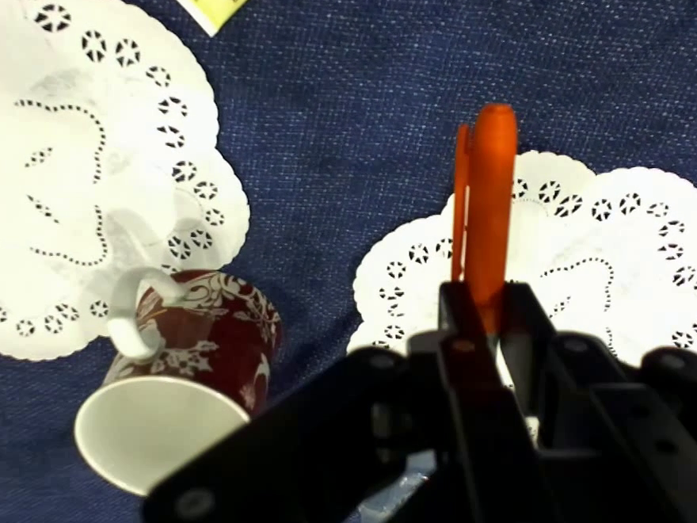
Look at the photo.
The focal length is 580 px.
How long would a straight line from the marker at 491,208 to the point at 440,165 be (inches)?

Approx. 6.2 inches

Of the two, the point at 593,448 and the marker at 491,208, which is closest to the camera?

The point at 593,448

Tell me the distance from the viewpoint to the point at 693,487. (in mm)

Approx. 76 millimetres

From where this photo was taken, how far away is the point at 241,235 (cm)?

Approx. 32.7 centimetres

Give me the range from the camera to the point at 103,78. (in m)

Approx. 0.283 metres

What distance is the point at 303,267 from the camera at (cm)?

Approx. 33.9 centimetres

